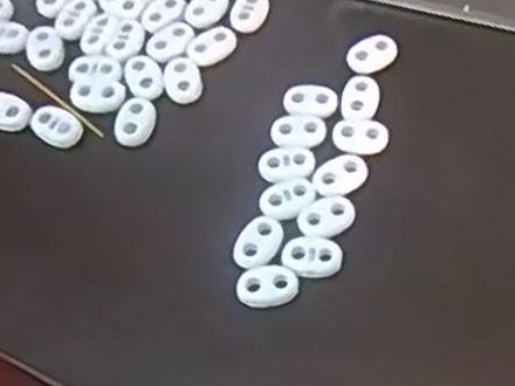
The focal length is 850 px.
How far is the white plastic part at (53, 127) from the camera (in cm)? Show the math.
Endpoints: (33, 113), (80, 140)
Real size ≈ 2.2 cm
Size in pixels = sqrt((80 - 33)^2 + (140 - 113)^2) = 54 px
Distance from the camera = focal length * real size / size in pixels = 850 * 2.2 / 54 = 34.6 cm
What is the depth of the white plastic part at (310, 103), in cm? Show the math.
Endpoints: (283, 97), (338, 104)
Real size ≈ 2.3 cm
Size in pixels = sqrt((338 - 283)^2 + (104 - 97)^2) = 55 px
Distance from the camera = focal length * real size / size in pixels = 850 * 2.3 / 55 = 35.5 cm
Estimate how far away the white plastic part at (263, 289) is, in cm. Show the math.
Endpoints: (235, 292), (299, 281)
Real size ≈ 2.4 cm
Size in pixels = sqrt((299 - 235)^2 + (292 - 281)^2) = 65 px
Distance from the camera = focal length * real size / size in pixels = 850 * 2.4 / 65 = 31.4 cm
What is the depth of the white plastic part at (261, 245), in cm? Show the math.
Endpoints: (258, 216), (258, 266)
Real size ≈ 1.9 cm
Size in pixels = 266 - 216 = 50 px
Distance from the camera = focal length * real size / size in pixels = 850 * 1.9 / 50 = 32.3 cm
